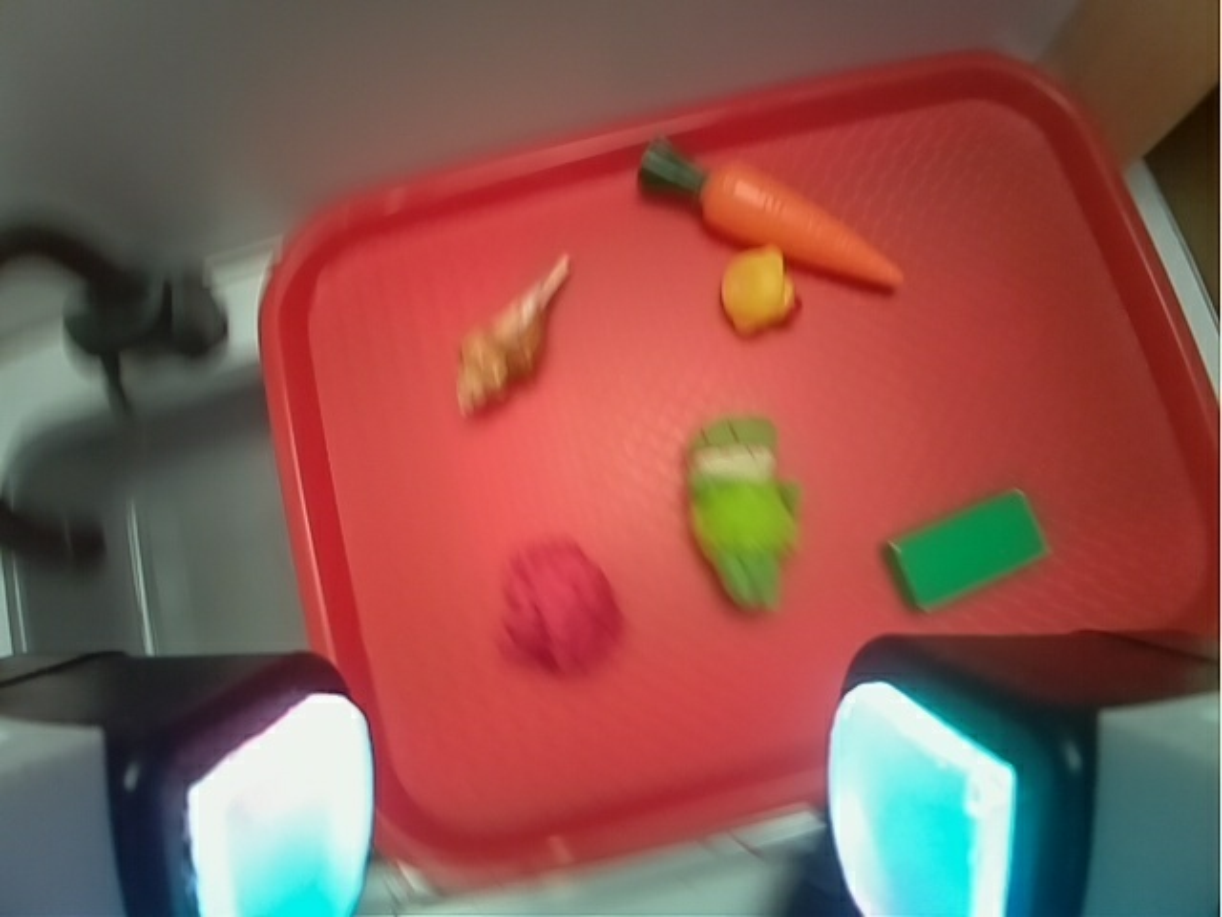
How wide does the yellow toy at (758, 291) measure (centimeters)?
Approximately 3.0 cm.
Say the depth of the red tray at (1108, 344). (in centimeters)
Approximately 27.9 cm.
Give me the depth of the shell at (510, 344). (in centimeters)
Approximately 28.3 cm.
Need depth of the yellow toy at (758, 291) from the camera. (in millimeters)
Approximately 274 mm.
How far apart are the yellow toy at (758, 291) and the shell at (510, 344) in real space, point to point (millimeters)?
Approximately 112 mm.
